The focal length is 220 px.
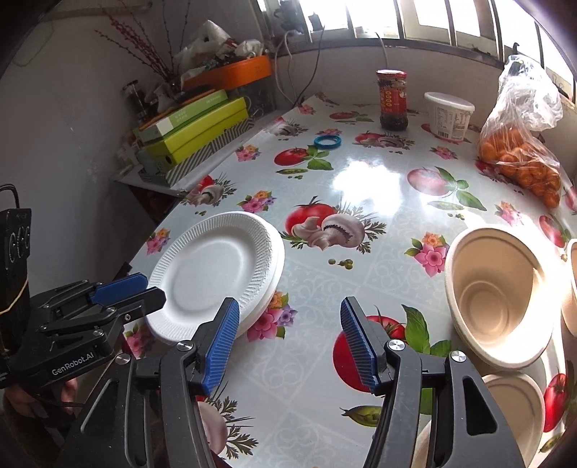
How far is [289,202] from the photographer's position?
303 millimetres

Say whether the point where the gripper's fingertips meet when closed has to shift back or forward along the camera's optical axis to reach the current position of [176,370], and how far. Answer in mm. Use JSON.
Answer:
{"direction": "back", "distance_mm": 70}

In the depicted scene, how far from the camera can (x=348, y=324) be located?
102 mm

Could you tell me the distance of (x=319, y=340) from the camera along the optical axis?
174mm

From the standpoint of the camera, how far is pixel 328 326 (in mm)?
181

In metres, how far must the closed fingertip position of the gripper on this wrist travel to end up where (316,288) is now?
0.084

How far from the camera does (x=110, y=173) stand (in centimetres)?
75.9

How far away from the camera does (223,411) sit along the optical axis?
0.146 m

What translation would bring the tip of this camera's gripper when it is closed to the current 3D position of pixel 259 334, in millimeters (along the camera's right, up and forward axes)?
(-27, -46, 60)

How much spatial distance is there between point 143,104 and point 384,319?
1.166 meters

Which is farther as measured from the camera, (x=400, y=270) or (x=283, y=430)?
(x=400, y=270)

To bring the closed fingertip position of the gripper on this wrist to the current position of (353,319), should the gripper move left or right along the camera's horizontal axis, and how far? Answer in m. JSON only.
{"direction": "right", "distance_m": 0.030}

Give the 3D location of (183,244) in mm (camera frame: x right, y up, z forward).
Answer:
(-141, 1, 274)

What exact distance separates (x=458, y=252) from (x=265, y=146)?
42.4cm

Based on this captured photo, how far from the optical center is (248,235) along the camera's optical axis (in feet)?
0.801

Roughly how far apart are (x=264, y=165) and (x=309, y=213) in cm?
17.2

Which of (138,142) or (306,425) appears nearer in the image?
(306,425)

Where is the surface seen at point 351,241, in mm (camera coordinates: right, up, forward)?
(69, 4, 235)

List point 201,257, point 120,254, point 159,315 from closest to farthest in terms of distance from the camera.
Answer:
point 159,315 → point 201,257 → point 120,254

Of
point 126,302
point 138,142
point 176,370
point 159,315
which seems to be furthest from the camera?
point 138,142

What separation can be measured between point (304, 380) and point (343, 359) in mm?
35

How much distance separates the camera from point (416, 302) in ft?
0.561

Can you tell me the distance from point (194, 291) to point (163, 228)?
0.180 m

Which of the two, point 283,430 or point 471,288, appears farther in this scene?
point 471,288

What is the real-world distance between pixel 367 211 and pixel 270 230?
0.121 meters

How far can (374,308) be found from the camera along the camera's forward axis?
0.180m

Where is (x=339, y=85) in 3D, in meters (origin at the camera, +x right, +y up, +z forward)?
(0.154, 0.478, 0.529)
